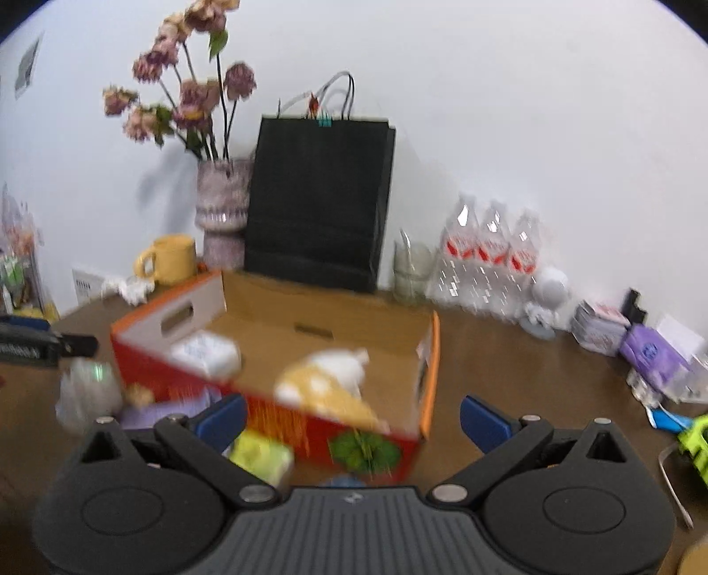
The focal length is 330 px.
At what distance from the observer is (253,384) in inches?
14.20

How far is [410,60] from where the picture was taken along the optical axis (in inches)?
19.30

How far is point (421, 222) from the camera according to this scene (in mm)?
629

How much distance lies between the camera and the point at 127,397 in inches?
11.65

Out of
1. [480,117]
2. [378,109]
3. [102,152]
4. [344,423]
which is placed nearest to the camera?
[344,423]

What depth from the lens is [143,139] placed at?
461 mm

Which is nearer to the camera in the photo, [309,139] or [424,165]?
[309,139]

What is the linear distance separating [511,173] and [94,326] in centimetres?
78.8

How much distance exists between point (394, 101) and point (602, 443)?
0.655 metres

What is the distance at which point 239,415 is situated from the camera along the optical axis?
120mm

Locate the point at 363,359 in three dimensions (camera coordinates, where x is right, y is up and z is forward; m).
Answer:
(0.008, -0.044, 0.356)

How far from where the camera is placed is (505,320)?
620mm

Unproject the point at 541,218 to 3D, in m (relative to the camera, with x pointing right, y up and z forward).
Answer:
(0.367, 0.199, 0.557)

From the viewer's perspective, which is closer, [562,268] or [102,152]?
[562,268]

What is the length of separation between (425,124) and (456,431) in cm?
54.0

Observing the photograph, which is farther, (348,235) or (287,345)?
(348,235)

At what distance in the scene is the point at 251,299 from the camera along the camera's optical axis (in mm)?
484

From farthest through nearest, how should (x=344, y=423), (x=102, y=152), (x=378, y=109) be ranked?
1. (x=102, y=152)
2. (x=378, y=109)
3. (x=344, y=423)

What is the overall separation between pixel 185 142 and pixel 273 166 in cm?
20.9

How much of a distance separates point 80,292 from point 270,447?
1340 millimetres

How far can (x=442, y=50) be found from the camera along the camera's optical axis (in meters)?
0.465

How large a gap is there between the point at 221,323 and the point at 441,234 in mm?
439

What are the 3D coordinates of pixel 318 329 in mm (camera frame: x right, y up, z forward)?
(-53, -15, 474)
